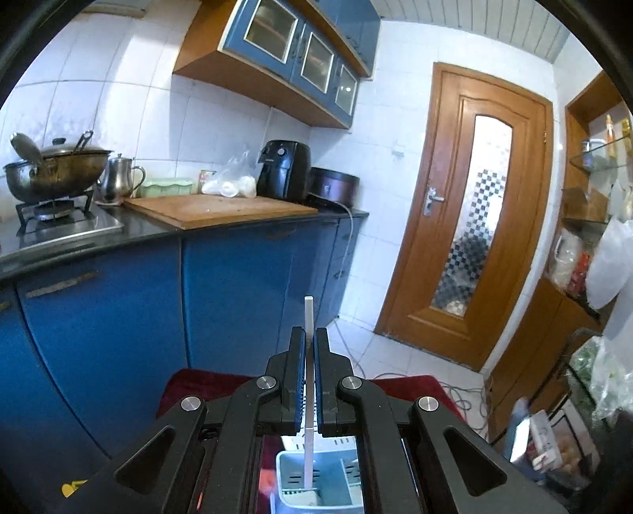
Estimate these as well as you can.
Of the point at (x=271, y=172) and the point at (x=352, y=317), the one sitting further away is the point at (x=352, y=317).
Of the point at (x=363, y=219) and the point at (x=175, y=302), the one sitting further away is the point at (x=363, y=219).
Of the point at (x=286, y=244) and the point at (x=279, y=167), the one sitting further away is the point at (x=279, y=167).
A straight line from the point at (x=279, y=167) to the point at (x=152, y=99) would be 64.2 centimeters long.
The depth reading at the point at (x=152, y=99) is 60.4 centimeters.
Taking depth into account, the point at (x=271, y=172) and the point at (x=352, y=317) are 117.1 centimeters apart.
